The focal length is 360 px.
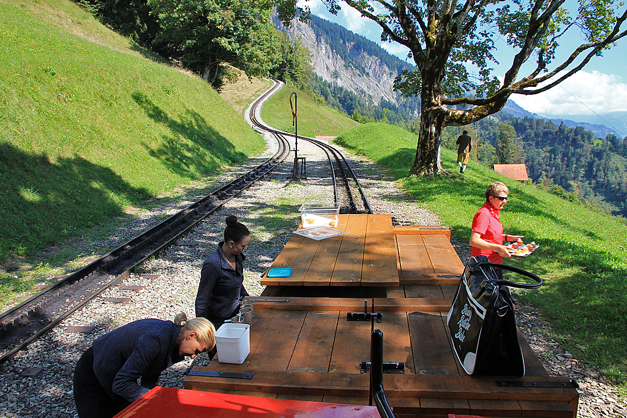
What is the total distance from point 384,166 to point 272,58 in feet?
76.0

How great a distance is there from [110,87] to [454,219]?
1622 centimetres

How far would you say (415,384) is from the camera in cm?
222

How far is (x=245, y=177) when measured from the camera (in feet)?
50.9

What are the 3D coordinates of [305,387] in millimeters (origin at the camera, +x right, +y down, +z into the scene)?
(-46, 1081, 2203)

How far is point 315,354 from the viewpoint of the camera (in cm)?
262

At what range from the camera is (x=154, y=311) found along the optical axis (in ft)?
17.5

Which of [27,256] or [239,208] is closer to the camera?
[27,256]

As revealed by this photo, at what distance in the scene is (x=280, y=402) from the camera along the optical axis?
179 centimetres

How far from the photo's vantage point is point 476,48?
1792 centimetres

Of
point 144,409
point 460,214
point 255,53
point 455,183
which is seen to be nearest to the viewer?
point 144,409

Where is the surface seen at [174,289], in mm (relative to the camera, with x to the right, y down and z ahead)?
(-2294, 1337, 6004)

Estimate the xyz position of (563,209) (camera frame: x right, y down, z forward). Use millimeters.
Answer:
(9855, 0, 14305)

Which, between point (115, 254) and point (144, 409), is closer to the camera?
point (144, 409)

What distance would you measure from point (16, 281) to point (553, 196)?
23741mm

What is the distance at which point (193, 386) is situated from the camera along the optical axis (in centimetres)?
235

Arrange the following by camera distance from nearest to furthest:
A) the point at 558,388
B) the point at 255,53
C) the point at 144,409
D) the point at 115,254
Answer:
the point at 144,409
the point at 558,388
the point at 115,254
the point at 255,53

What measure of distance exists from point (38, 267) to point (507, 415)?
7.94 metres

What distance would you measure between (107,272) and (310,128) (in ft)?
145

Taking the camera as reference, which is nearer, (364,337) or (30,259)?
(364,337)

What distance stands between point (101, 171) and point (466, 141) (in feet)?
47.5

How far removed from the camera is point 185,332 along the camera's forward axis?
8.05ft

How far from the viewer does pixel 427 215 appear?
10781 mm
